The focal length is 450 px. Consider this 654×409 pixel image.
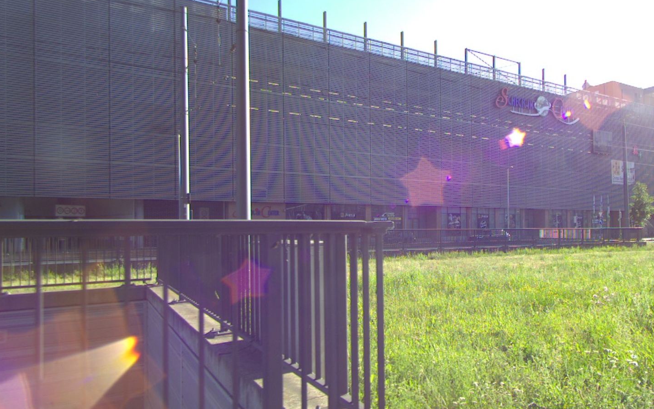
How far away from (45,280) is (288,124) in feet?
124

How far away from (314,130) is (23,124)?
25870mm

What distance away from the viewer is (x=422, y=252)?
2202 centimetres

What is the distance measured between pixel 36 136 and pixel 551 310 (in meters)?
42.6

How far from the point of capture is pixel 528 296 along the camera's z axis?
7.78 m

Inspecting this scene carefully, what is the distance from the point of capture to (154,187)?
1672 inches

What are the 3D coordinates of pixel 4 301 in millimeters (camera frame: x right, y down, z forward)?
(-5390, 1575, 7919)

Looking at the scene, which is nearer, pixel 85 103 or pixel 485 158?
pixel 85 103

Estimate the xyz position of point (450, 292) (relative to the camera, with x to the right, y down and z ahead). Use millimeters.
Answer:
(2503, 1699, 8863)

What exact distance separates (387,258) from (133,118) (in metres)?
31.8

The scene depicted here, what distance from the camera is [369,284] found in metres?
9.99

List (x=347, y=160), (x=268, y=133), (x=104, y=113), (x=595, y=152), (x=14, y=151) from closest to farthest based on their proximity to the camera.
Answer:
1. (x=14, y=151)
2. (x=104, y=113)
3. (x=268, y=133)
4. (x=347, y=160)
5. (x=595, y=152)

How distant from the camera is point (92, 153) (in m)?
40.5

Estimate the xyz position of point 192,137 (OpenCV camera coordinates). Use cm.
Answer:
(-1268, -610, 4418)

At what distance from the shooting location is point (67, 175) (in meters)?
39.6

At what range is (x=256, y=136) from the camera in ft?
156

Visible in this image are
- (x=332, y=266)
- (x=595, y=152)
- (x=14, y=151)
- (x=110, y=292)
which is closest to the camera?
(x=332, y=266)

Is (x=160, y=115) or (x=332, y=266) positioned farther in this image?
(x=160, y=115)

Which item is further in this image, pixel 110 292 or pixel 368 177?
pixel 368 177

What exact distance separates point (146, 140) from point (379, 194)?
84.3ft

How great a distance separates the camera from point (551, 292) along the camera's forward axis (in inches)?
294

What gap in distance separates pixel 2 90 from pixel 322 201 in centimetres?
2942

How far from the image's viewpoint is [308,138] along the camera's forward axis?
4947 cm
